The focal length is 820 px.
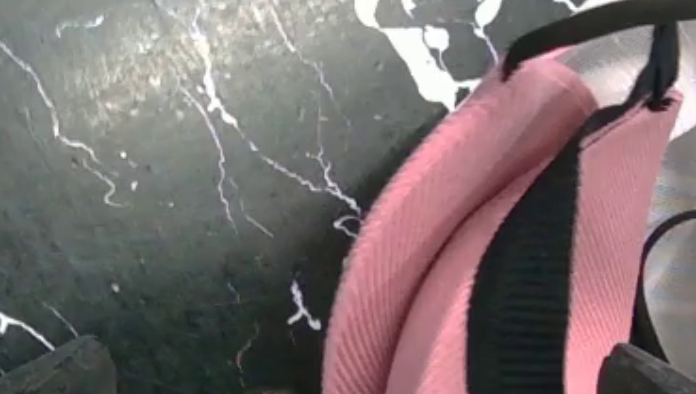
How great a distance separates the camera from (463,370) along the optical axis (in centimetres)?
15.1

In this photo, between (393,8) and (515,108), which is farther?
(393,8)

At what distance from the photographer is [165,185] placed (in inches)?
9.27

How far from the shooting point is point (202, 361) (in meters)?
0.238

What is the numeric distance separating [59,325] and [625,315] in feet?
0.515

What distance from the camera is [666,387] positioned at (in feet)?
0.370

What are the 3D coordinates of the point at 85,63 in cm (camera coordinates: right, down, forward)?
(-7.3, -3.7, 23.1)

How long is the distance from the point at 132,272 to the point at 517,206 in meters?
0.120

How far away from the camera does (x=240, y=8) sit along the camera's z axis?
0.240 metres

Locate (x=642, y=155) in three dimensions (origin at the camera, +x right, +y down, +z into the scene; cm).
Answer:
(7.3, -1.0, 20.2)

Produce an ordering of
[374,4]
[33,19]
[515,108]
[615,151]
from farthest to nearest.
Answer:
[374,4]
[33,19]
[615,151]
[515,108]

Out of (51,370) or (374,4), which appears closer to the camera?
(51,370)

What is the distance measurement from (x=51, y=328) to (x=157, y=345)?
0.096 ft

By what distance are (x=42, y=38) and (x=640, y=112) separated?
0.158 m

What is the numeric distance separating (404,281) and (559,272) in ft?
0.108

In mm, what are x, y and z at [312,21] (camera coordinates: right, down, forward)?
(-10, -51, 245)

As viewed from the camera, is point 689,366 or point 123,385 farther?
point 689,366

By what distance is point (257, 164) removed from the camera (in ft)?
0.792

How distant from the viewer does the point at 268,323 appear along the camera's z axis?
0.793 ft

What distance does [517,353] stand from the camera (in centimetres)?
14.8

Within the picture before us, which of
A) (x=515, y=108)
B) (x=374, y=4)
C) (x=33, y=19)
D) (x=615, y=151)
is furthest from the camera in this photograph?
(x=374, y=4)

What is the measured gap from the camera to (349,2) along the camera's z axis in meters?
0.248

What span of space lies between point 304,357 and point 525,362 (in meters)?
0.109
